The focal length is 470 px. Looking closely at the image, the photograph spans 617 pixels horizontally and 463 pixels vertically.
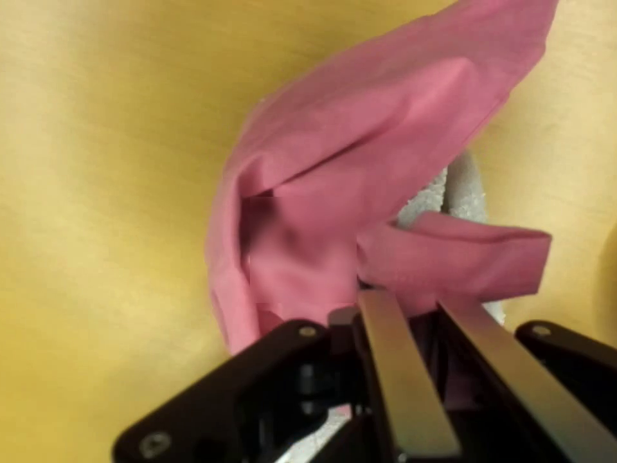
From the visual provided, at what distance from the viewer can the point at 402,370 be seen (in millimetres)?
96

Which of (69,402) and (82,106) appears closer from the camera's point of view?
(82,106)

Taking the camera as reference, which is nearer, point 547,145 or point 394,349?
point 394,349

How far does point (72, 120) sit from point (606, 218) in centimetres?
46.2

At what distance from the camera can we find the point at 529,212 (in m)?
0.401

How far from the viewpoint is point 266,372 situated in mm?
102

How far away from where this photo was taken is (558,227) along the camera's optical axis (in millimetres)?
402

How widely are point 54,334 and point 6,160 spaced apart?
0.584ft

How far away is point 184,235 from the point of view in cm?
43.3

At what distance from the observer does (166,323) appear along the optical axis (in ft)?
1.522

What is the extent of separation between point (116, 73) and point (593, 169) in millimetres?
400

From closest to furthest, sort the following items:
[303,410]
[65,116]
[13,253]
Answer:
[303,410] → [65,116] → [13,253]

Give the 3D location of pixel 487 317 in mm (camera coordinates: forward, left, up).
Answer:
(126, -48, -23)

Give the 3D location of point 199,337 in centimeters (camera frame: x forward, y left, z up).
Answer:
(46.5, 10.8, -10.5)

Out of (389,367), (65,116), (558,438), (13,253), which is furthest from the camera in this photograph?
(13,253)

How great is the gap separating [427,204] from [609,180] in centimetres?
31.5

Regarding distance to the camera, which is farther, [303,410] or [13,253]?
[13,253]

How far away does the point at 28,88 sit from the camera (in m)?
0.402

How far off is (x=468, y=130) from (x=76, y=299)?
0.437 m

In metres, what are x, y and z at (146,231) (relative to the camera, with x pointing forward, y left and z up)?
(0.435, 0.149, 0.000)

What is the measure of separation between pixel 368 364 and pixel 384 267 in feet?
0.156

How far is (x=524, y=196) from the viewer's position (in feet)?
1.302

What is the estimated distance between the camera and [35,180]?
0.428 metres
